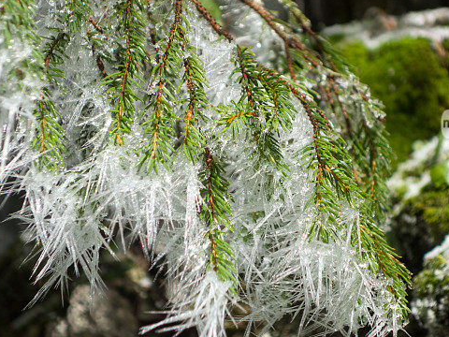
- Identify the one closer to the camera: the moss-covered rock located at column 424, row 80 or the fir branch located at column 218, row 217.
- The fir branch, by the look of it.
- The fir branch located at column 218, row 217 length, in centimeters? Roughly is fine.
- Approximately 8 centimeters.
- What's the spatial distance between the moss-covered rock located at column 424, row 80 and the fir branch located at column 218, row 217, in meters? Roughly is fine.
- Somewhere around 0.54 meters.
